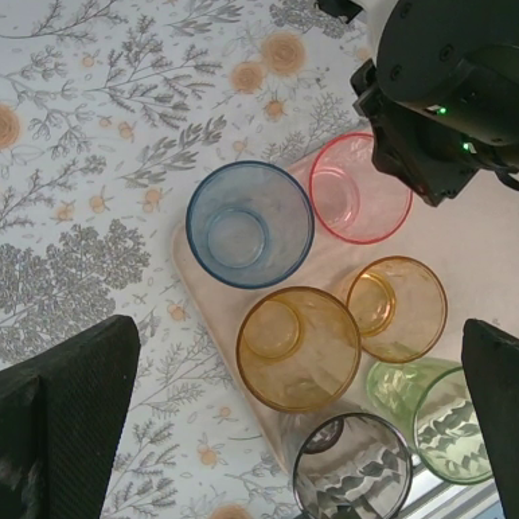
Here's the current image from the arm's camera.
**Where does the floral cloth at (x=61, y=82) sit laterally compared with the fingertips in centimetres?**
Taken left-right from the claw, the floral cloth is located 20.8 cm left.

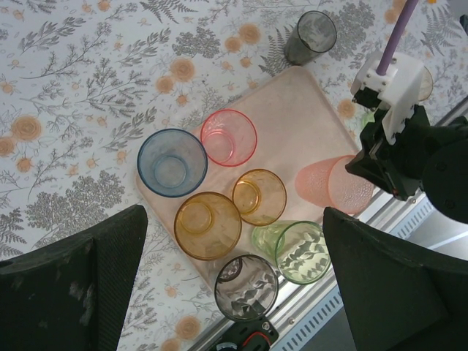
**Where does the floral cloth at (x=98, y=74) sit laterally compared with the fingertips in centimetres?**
Taken left-right from the claw, the floral cloth is located 22.2 cm left.

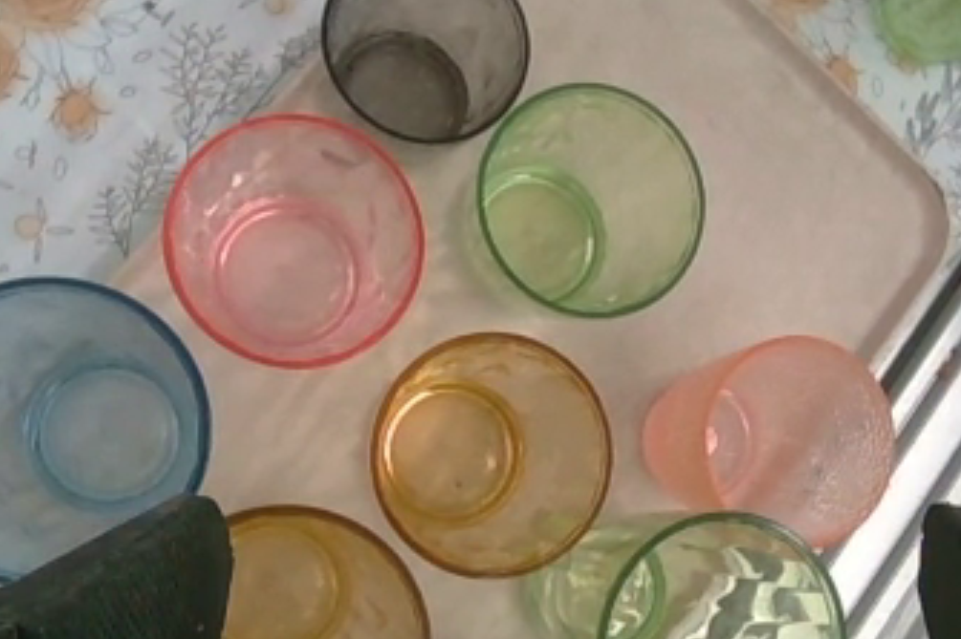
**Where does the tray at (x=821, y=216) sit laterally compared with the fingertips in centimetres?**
Taken left-right from the claw, the tray is located 11.5 cm right.

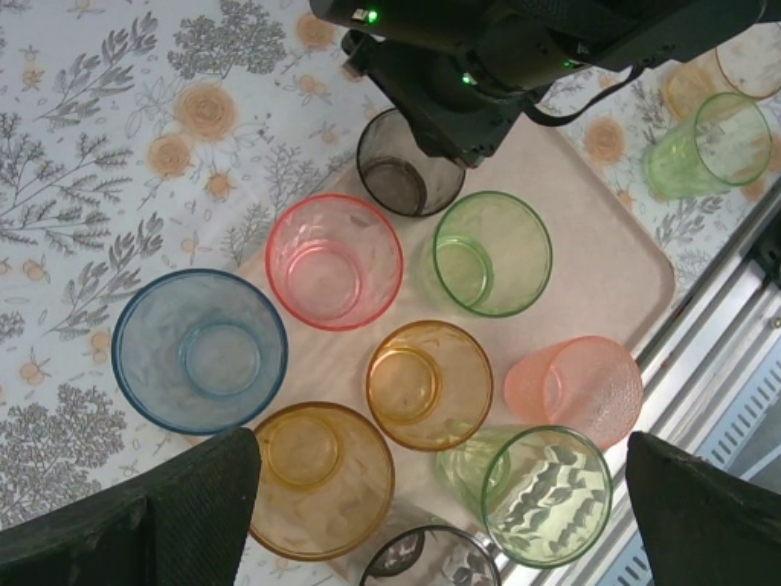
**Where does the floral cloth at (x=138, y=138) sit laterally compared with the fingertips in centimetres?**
Taken left-right from the claw, the floral cloth is located 21.5 cm left.

